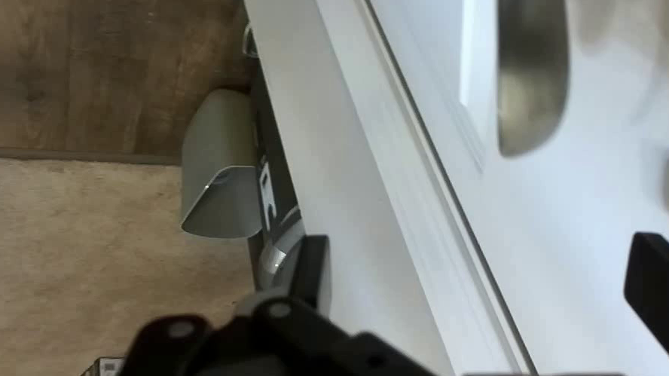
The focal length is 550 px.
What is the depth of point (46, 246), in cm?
163.1
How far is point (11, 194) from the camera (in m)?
1.42
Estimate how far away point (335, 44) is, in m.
0.68
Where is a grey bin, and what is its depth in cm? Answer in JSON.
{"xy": [221, 201], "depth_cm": 124.7}
